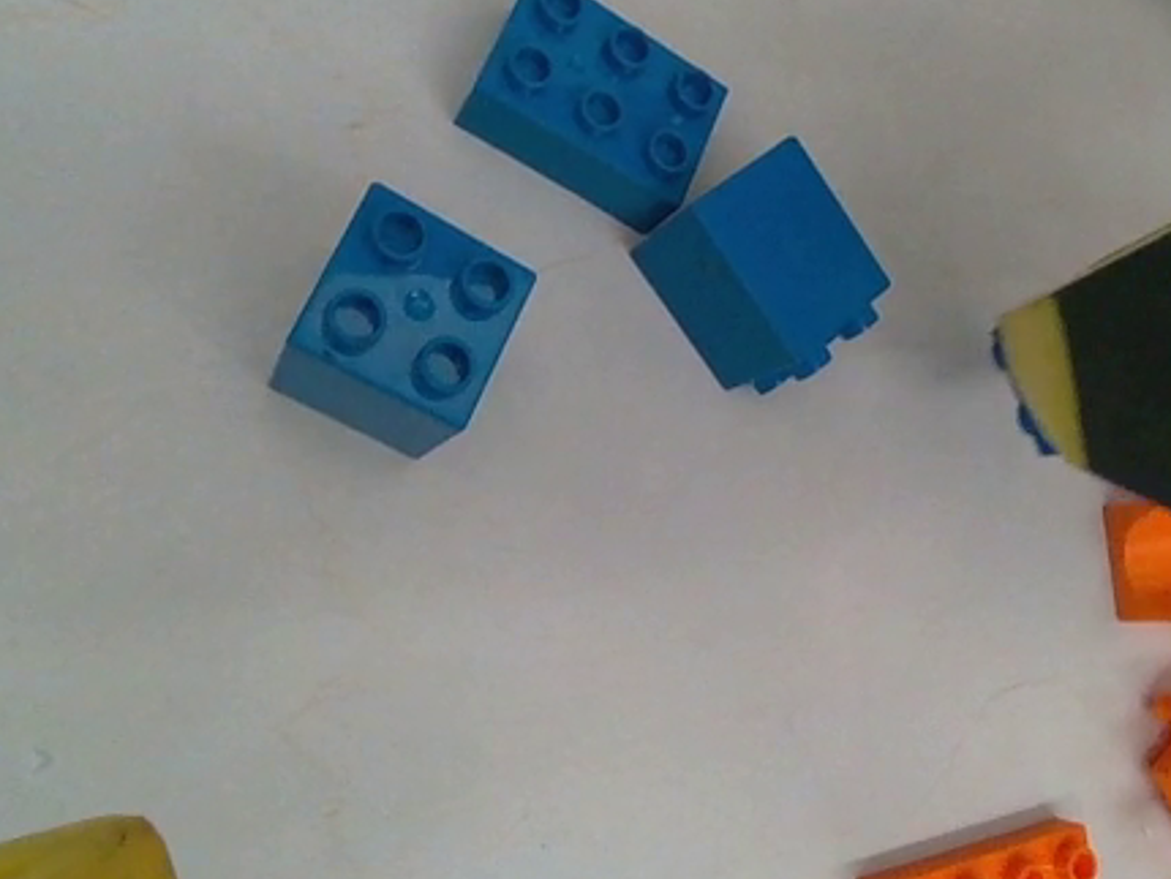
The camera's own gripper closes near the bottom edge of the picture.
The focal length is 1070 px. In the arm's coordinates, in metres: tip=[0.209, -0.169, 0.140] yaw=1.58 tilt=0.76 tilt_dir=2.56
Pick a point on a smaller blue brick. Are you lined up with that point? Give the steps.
Smaller blue brick: pixel (584, 99)
Where the gripper would land, going straight down: (401, 753)
Error right in the image ≈ 0.026 m
Error up in the image ≈ 0.127 m
Image right, in the arm's axes = (cos(yaw), sin(yaw)) = (cos(1.58), sin(1.58)) = (-0.009, 1.000)
Image up, in the arm's axes = (-sin(yaw), cos(yaw)) = (-1.000, -0.009)
Move = error right · image right + error up · image up = 0.026 · (-0.009, 1.000) + 0.127 · (-1.000, -0.009) = (-0.127, 0.025) m
Target = tip + move = (0.209, -0.169) + (-0.127, 0.025) = (0.082, -0.144) m
Distance to move = √((-0.127)² + 0.025²) = 0.129 m
Lined up (within 0.02 m)? 0.129 ≥ 0.02, so no
